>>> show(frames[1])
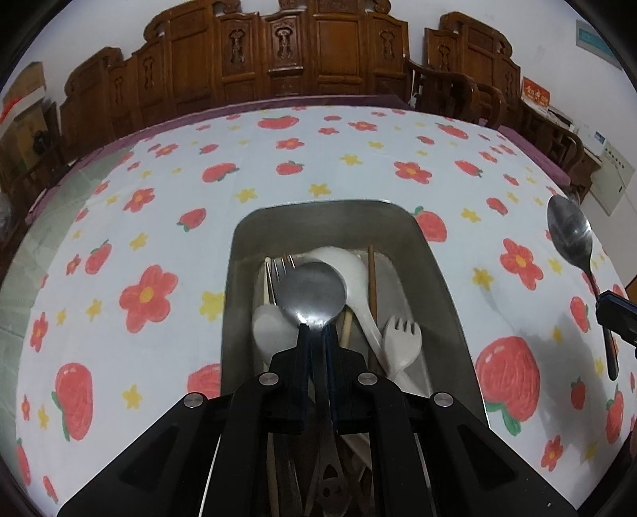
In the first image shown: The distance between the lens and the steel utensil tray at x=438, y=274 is 13 cm.
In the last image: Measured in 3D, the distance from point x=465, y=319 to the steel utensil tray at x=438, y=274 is 7 cm.
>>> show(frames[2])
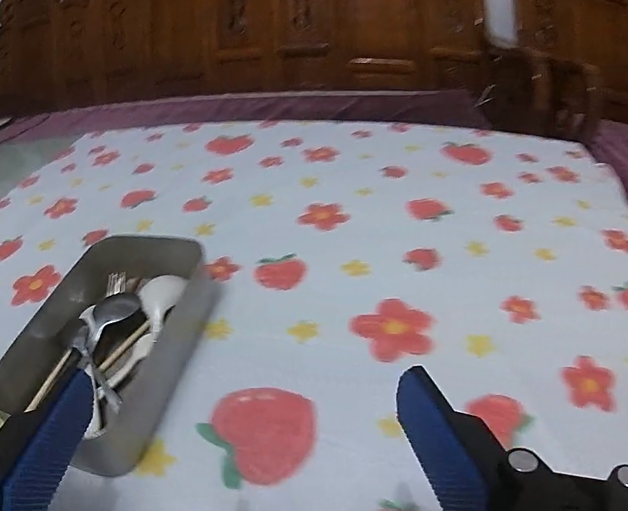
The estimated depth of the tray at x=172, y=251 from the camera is 37 cm.
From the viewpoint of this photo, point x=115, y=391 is 29 cm away.
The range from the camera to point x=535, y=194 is 52 cm.
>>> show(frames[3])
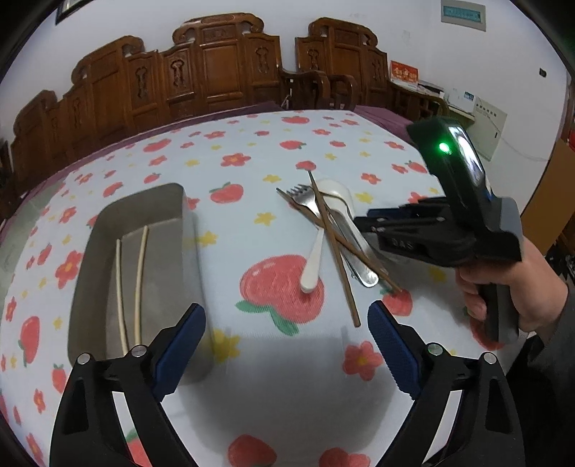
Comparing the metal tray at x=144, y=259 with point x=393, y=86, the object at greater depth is point x=393, y=86.
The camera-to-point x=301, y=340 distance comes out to 17 cm.
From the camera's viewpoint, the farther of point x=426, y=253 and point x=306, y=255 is point x=306, y=255.
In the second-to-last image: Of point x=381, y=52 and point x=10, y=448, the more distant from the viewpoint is point x=381, y=52.
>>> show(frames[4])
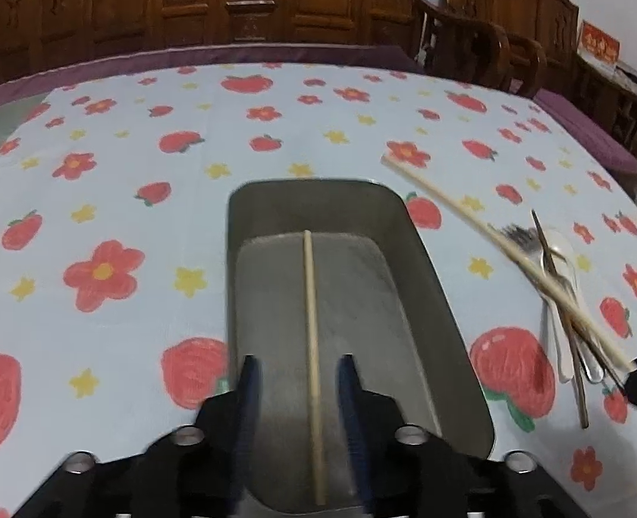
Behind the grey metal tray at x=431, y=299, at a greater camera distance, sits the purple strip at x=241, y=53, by 74 cm.
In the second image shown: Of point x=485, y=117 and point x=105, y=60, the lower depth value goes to point x=485, y=117.
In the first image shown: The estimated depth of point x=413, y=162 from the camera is 31 cm.
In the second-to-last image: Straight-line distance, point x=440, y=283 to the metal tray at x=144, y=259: 34 cm.
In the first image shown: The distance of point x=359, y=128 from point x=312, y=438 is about 45 cm.
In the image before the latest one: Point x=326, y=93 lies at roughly 66 cm from the camera.
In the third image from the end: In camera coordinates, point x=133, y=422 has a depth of 24 cm.
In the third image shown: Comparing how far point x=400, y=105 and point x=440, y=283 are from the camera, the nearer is point x=440, y=283.
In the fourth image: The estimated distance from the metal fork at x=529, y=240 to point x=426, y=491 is 31 cm.
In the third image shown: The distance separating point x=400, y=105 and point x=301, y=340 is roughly 161 cm.
